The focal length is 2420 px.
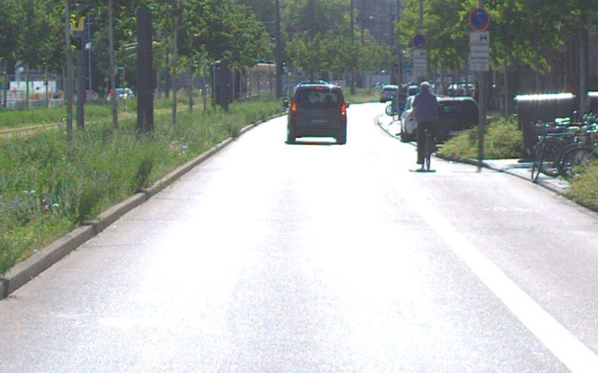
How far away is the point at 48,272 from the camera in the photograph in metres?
19.3

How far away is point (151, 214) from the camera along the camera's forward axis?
96.0ft

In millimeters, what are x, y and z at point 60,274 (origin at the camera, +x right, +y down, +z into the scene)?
(-1999, 732, 20320)

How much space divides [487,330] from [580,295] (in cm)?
334

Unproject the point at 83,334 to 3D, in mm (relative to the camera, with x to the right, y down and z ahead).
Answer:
(-1368, 936, 15403)

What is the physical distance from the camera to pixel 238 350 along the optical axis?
47.4ft

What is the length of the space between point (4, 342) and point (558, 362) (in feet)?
11.1

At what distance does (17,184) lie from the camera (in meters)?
26.8

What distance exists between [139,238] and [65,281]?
570cm

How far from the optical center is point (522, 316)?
1725 centimetres

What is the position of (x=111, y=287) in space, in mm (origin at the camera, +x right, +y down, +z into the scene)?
(-1463, 785, 18940)

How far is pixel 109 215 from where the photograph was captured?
2629 centimetres

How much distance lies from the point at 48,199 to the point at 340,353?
11649 millimetres

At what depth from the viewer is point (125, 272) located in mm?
20406

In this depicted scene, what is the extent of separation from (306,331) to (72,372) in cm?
290

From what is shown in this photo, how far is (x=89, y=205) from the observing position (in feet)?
86.0

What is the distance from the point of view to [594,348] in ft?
49.7
